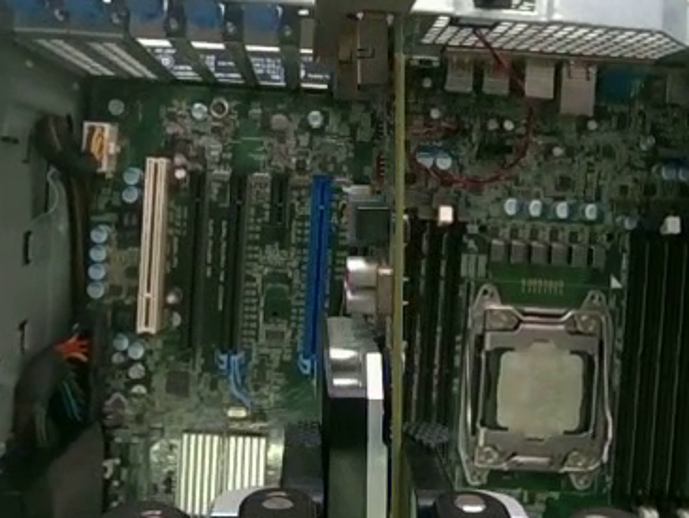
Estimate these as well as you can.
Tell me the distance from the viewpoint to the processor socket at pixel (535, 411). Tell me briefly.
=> Looks like 14.7 inches.
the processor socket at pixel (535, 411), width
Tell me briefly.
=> Around 3.0 inches, I'd say.
